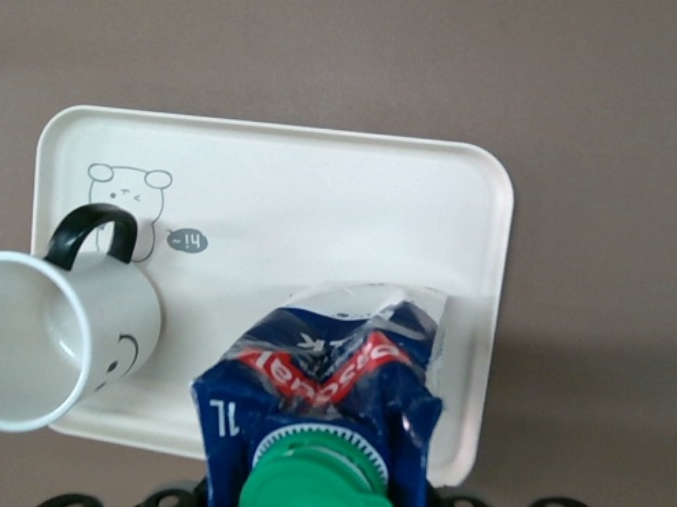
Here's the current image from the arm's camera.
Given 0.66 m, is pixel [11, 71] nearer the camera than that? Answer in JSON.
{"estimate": true}
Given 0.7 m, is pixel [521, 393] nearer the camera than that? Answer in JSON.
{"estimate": true}
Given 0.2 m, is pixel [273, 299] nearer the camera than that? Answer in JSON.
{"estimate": false}
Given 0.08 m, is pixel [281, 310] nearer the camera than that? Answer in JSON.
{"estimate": false}
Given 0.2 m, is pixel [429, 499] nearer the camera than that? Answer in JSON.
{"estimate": true}
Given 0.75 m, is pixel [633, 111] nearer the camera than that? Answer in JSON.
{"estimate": true}
